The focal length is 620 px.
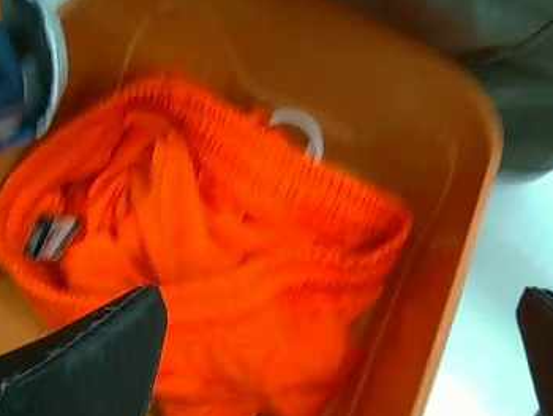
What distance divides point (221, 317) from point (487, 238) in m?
0.305

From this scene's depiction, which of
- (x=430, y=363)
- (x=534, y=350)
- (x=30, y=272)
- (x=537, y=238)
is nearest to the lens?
(x=534, y=350)

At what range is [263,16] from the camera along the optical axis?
0.466 m

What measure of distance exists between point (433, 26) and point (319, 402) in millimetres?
241

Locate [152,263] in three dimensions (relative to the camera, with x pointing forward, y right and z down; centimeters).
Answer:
(39.1, -7.5, 3.4)

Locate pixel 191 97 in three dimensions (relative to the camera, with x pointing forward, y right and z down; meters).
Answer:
(0.397, -0.052, -0.069)

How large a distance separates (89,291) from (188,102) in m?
0.132

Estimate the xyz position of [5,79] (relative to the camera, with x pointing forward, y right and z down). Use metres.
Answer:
(0.186, -0.076, -0.036)

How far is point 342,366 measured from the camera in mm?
390

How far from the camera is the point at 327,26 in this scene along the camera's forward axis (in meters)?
0.455

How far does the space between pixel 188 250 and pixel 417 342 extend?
14.8cm

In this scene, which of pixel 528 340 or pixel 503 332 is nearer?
pixel 528 340

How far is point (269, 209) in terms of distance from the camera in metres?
0.396

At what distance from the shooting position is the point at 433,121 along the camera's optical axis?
448mm

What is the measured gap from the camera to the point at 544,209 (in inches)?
23.34

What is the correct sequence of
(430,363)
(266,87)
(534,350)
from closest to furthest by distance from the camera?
(534,350) < (430,363) < (266,87)

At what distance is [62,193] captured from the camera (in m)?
0.419

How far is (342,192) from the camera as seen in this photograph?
1.328 feet

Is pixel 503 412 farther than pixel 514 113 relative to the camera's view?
Yes

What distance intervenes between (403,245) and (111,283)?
0.653 feet

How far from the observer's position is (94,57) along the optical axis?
0.415 metres

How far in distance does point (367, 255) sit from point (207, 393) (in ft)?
0.428

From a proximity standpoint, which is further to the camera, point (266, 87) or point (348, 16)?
point (266, 87)
